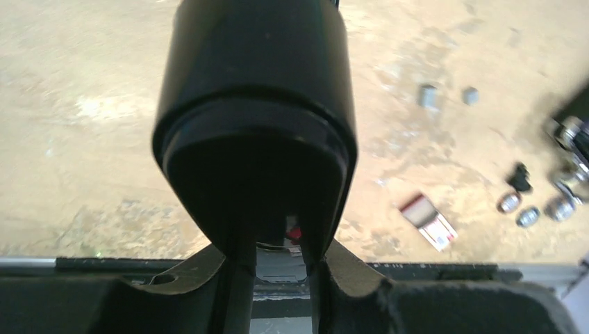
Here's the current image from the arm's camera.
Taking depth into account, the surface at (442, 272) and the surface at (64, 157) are 549mm apart.
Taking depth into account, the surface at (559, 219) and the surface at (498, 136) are 234mm apart.
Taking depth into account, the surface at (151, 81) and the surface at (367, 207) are 287mm apart.
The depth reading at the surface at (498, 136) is 385mm.
